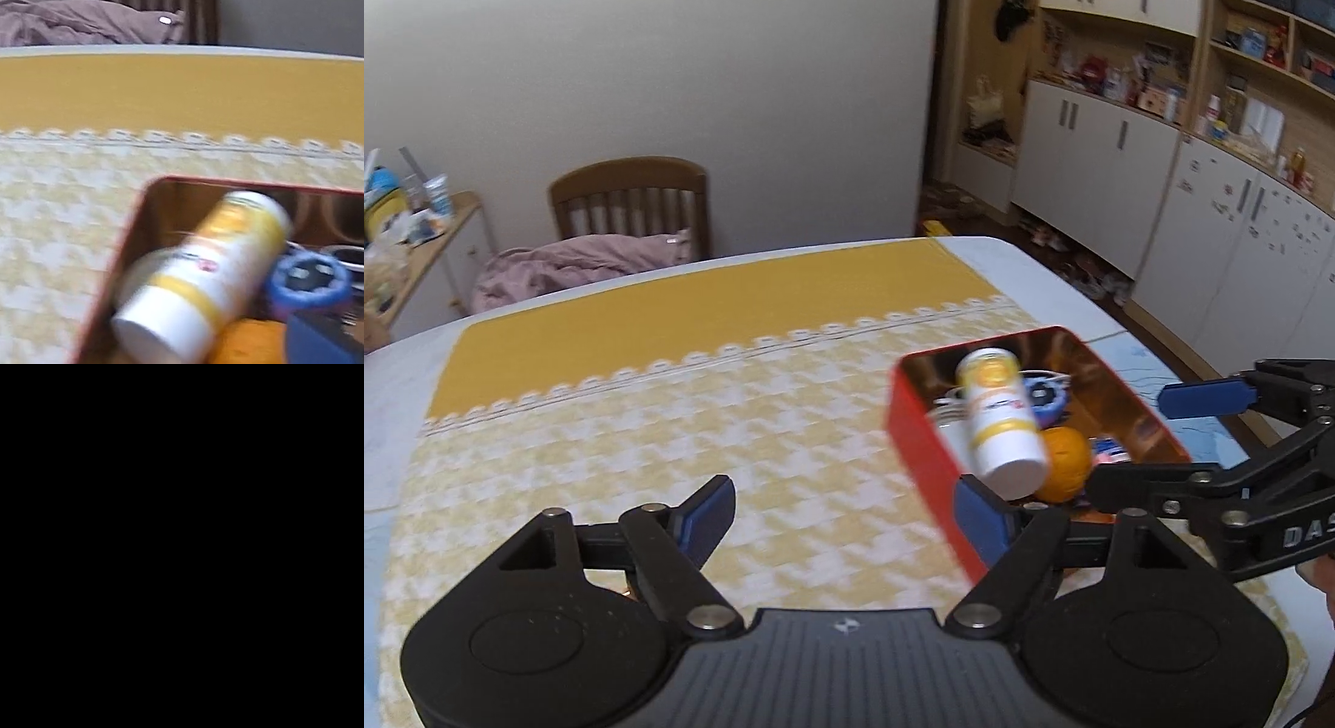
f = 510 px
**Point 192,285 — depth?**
0.240 m.

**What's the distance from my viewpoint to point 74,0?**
1.096 m.

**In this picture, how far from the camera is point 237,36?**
1.289 m.

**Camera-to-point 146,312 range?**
0.232 m.

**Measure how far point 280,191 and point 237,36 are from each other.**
1.049 m.

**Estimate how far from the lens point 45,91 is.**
0.553 m.

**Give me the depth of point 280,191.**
0.316 m.

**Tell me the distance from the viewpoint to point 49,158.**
0.458 m.

